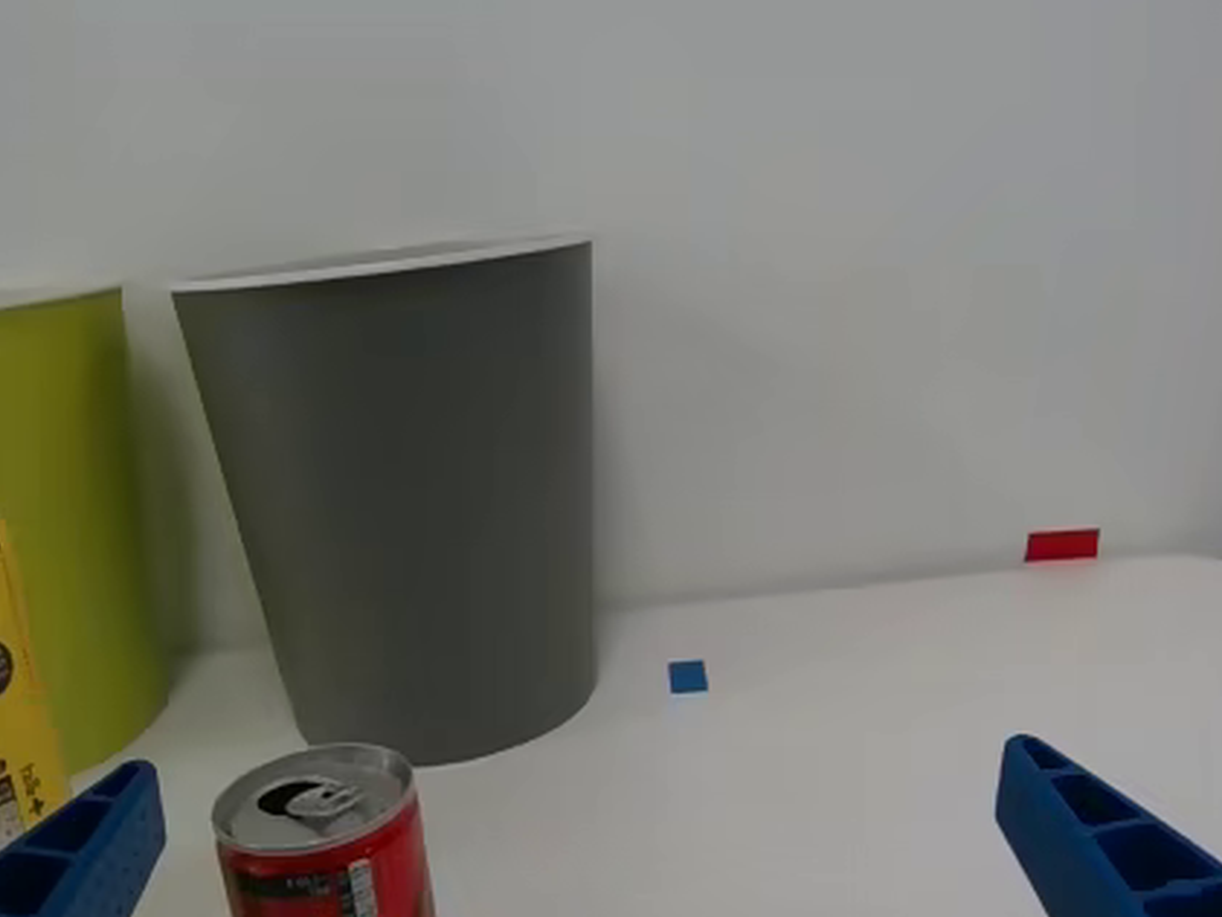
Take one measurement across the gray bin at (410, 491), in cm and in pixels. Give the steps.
Physical size: about 16.3 cm
Edges: (242, 532), (590, 481)
Size in pixels = sqrt((590 - 242)^2 + (532 - 481)^2) = 352 px
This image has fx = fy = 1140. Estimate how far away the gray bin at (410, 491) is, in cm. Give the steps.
Depth = focal length * physical size / size in pixels = 1140 * 16.3 / 352 = 52.8 cm
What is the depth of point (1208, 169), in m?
0.641
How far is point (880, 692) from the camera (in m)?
0.553
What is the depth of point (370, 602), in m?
0.502
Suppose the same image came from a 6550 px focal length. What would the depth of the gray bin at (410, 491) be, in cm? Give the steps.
Depth = focal length * physical size / size in pixels = 6550 * 16.3 / 352 = 303.3 cm
